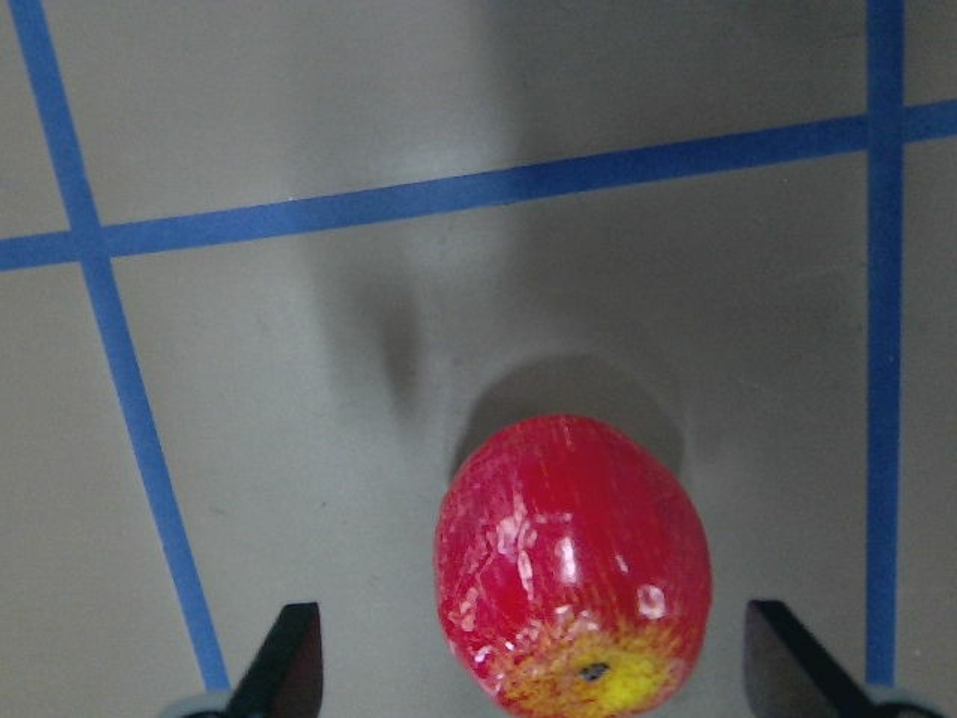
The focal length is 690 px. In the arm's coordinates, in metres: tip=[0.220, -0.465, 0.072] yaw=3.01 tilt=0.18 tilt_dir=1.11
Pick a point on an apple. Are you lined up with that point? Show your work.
Apple: pixel (573, 564)
Spot straight below the gripper: (535, 586)
Error right in the picture ≈ 0.009 m
Error up in the picture ≈ 0.005 m
Picture right, in the arm's axes = (cos(yaw), sin(yaw)) = (cos(3.01), sin(3.01)) = (-0.991, 0.131)
Picture up, in the arm's axes = (-sin(yaw), cos(yaw)) = (-0.131, -0.991)
Move = error right × picture right + error up × picture up = 0.009 × (-0.991, 0.131) + 0.005 × (-0.131, -0.991) = (-0.010, -0.004) m
Goal = tip + move = (0.220, -0.465) + (-0.010, -0.004) = (0.210, -0.469) m
Distance to move = √((-0.010)² + (-0.004)²) = 0.011 m
Lined up (within 0.02 m)? 0.011 < 0.02, so yes
